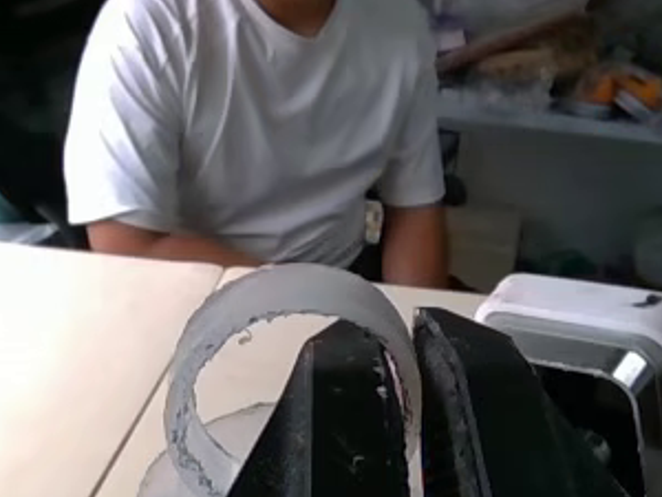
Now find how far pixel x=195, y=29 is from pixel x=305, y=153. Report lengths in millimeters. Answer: 194 mm.
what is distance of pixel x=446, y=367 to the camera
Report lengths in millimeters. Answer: 83 mm.
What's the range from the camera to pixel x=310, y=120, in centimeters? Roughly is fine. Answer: 104 cm.
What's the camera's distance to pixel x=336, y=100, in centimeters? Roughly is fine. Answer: 105 cm.
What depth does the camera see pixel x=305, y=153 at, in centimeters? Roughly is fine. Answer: 105 cm.
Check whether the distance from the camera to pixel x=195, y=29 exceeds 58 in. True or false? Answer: False.
